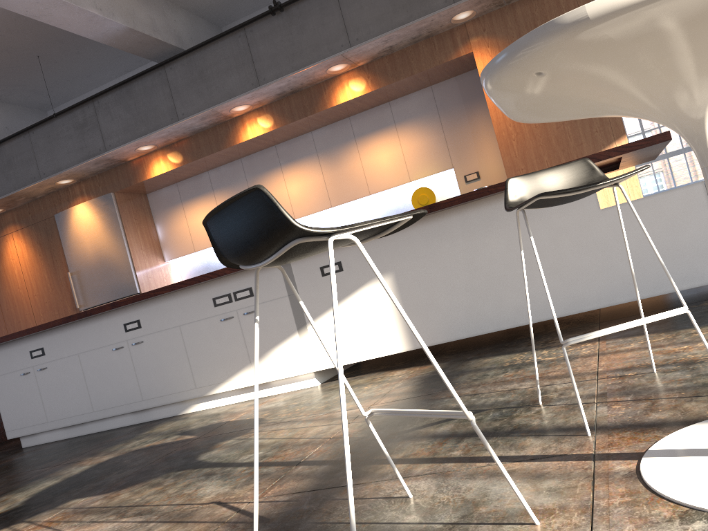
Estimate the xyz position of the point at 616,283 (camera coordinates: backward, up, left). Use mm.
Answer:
(-3491, -24, -1347)

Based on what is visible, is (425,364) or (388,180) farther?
(388,180)

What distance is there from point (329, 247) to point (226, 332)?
11.2 feet

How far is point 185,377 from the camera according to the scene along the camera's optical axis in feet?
15.0

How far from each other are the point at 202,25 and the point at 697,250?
579cm

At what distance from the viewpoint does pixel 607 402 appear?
80.9 inches

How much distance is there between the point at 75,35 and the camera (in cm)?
653

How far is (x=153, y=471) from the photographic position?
2904 mm

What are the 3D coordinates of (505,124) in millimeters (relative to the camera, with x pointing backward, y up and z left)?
(-5666, 1426, -1162)

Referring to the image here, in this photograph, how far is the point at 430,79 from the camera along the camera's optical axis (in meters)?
6.21

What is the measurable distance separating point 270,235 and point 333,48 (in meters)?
4.93

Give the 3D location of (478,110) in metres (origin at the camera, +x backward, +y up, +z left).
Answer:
(-6.29, 1.72, -1.01)

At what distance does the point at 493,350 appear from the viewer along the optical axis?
3.74 metres

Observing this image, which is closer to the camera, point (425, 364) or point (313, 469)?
point (313, 469)

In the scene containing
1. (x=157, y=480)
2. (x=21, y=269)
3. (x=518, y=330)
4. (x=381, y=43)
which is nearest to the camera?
(x=157, y=480)

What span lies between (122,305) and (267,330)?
3.89 ft

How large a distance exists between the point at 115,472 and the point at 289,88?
4.25 m

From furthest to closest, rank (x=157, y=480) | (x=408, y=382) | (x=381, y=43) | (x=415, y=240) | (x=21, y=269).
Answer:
(x=21, y=269) > (x=381, y=43) > (x=415, y=240) > (x=408, y=382) > (x=157, y=480)

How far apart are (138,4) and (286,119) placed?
5.71 ft

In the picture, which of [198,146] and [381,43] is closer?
[381,43]

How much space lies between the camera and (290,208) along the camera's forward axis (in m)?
7.12

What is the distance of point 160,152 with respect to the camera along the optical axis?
702cm

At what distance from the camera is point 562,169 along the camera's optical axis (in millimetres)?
2197
